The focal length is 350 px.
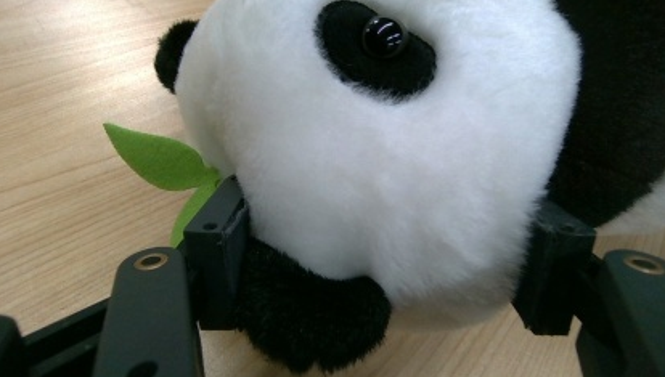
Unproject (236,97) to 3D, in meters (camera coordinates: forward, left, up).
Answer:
(0.092, 0.025, 0.024)

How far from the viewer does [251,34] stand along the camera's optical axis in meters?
0.088

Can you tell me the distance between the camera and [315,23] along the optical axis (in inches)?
3.34

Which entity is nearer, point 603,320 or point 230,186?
point 603,320

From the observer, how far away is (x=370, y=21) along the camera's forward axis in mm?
85

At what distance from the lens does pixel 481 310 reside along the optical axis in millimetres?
77

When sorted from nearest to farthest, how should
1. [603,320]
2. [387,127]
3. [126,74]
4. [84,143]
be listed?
[603,320]
[387,127]
[84,143]
[126,74]

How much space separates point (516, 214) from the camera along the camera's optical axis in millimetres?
69

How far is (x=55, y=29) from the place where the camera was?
188 millimetres

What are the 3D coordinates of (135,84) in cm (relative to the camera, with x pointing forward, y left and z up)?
(17.7, 10.0, 5.3)

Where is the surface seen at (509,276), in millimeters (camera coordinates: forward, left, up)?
(74, -38, -19)

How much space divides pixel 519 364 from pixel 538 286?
0.088 meters

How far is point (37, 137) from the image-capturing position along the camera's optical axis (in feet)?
0.487

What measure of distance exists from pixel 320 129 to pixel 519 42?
50 mm

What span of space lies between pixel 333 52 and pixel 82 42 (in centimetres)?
17.5

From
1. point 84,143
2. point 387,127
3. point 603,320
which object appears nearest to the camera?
point 603,320

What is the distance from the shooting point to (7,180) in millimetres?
135

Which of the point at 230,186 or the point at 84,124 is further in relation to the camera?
the point at 84,124

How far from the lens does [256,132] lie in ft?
0.297

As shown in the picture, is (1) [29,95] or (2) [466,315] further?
(1) [29,95]

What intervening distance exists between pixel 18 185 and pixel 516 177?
17.2cm

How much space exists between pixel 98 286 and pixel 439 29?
0.134 m
